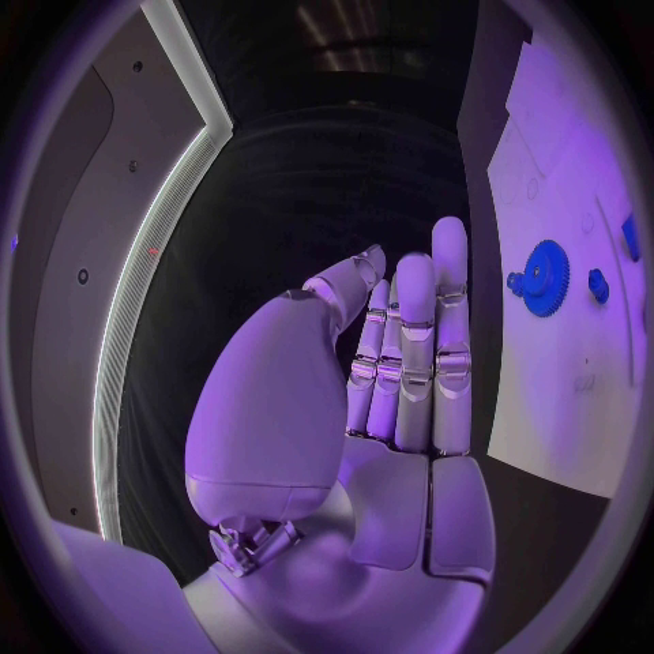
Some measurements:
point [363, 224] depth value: 62.6 cm
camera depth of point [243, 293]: 67.7 cm
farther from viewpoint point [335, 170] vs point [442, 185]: point [335, 170]
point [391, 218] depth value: 60.9 cm
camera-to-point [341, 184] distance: 68.3 cm
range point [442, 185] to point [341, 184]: 42.1 cm
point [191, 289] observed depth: 75.3 cm
